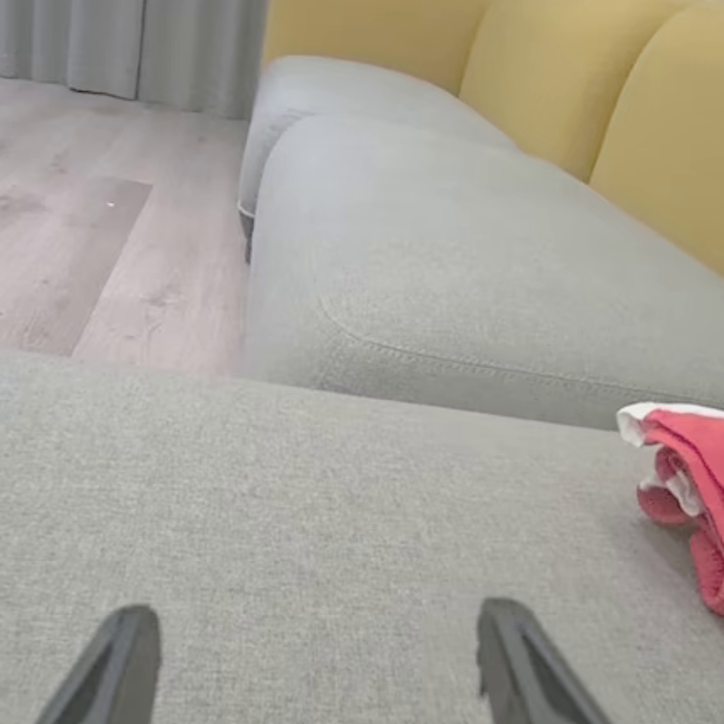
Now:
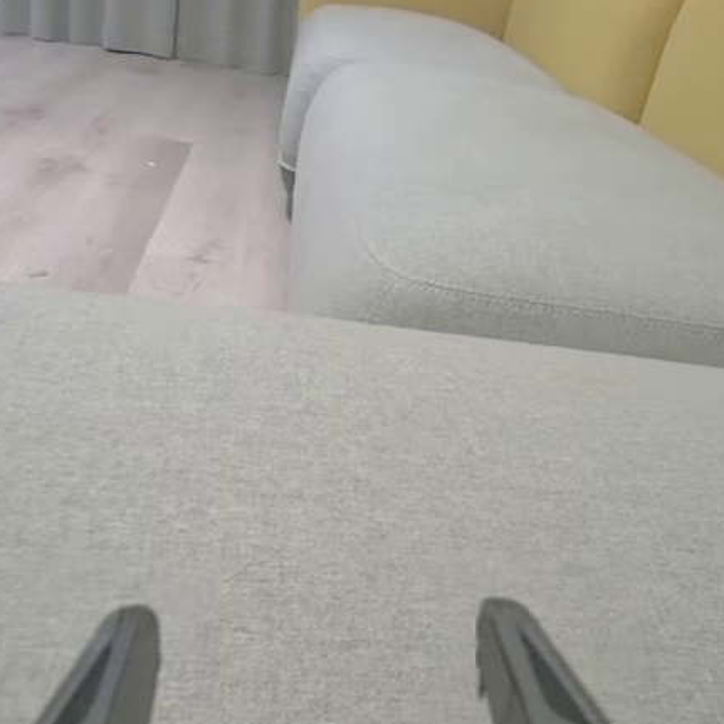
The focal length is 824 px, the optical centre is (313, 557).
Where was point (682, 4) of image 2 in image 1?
[631, 69]
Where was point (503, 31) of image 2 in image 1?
[459, 87]
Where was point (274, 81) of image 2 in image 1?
[236, 126]
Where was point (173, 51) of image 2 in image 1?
[136, 92]
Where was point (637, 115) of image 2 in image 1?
[587, 175]
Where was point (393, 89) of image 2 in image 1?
[351, 144]
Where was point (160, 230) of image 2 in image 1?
[118, 272]
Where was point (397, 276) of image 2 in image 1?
[350, 336]
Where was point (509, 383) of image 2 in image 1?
[459, 462]
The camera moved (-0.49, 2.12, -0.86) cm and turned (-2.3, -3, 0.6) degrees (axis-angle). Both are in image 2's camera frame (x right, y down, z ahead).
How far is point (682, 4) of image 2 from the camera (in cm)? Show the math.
Match in image 1: (631, 69)
Lens distortion: too large to triangulate
Depth: about 144.1 cm
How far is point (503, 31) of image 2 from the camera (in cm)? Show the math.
Match in image 1: (459, 87)
Lens distortion: too large to triangulate
Depth: about 248.1 cm
